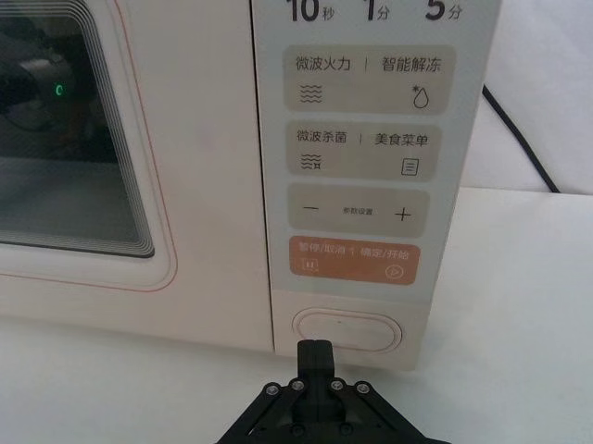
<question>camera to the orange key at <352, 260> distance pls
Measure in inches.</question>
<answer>6.7 in.</answer>
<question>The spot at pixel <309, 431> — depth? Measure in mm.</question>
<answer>118 mm.</answer>
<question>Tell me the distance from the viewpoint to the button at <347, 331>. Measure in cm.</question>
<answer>19.4 cm.</answer>
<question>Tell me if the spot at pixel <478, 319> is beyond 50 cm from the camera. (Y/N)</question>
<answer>N.</answer>
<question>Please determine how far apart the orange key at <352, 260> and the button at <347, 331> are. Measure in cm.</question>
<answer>4.7 cm.</answer>
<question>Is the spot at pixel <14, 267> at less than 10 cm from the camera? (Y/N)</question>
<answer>N.</answer>
